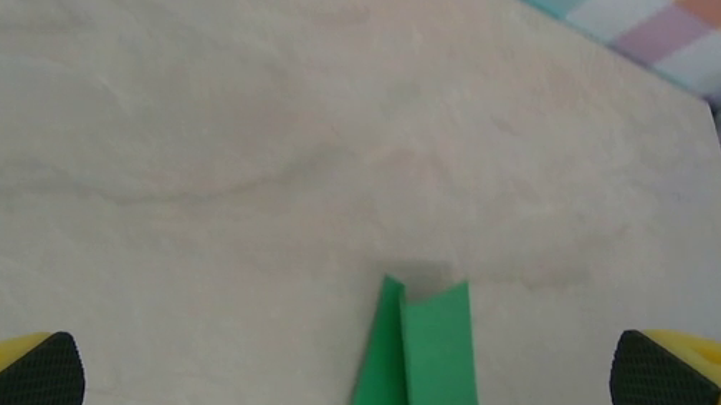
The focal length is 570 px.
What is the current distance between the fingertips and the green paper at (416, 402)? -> 28.1 cm
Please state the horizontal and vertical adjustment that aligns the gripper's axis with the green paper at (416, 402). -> 4.6 cm right, then 21.8 cm down
